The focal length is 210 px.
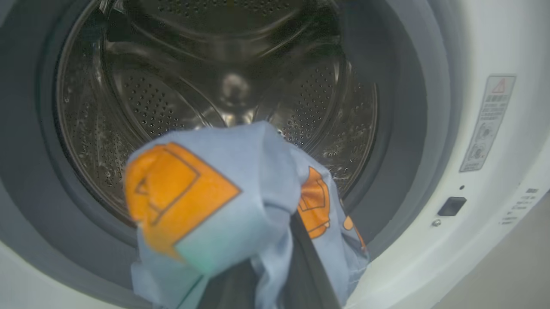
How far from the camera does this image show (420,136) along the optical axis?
15.3 cm

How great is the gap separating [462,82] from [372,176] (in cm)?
10.4

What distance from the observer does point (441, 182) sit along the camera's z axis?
180mm

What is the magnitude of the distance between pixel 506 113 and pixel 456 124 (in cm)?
4.6

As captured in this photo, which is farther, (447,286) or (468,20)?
(447,286)

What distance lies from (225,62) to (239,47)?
0.04 meters

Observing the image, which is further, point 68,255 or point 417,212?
point 417,212

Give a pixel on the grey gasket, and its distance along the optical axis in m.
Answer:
[399, 128], 0.165 m

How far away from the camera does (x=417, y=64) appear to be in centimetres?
12.1

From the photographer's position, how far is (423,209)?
0.20m

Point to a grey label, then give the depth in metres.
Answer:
(488,124), 0.154 metres

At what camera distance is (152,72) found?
39.9cm

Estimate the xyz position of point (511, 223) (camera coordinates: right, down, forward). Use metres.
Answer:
(0.243, 0.059, 0.205)

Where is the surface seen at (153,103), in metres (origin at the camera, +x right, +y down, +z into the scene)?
(-0.248, -0.128, 0.427)

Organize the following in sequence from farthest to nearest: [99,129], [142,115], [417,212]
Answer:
[142,115] > [99,129] > [417,212]

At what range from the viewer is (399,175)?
0.593ft

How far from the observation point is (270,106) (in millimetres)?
462

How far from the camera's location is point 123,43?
367 millimetres

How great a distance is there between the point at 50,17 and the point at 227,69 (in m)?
0.33

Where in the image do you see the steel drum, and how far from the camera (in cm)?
(172, 107), 43.7 cm
